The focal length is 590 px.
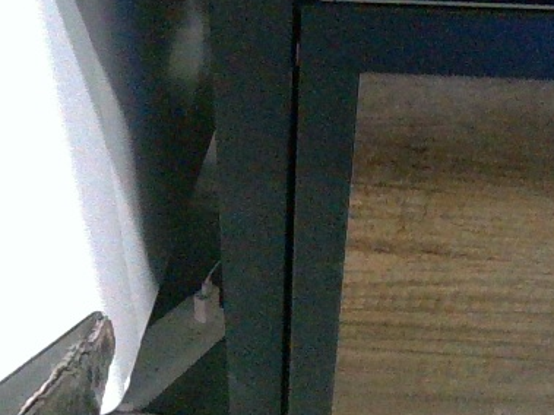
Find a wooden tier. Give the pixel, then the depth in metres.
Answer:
(526, 297), 0.313 metres

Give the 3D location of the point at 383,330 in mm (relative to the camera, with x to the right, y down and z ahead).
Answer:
(61, 70, 330)

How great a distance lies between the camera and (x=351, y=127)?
0.257 meters

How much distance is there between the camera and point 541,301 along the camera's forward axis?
12.39 inches

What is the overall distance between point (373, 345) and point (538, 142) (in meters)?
0.147

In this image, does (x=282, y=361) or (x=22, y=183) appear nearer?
(x=22, y=183)

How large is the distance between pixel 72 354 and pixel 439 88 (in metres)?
0.204

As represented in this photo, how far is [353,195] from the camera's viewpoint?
27.8 centimetres

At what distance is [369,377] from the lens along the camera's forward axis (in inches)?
13.88

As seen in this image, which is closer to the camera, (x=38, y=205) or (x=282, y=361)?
(x=38, y=205)

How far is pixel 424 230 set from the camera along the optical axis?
0.291 meters

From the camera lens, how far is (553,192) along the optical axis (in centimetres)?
27.8

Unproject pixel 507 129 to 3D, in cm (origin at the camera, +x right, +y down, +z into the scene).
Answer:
(10.4, -3.5, 25.9)

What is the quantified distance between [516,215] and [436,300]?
2.55 inches

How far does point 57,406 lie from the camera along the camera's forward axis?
0.080m

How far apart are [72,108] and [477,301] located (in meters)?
0.228

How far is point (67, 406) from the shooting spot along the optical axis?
0.083 m
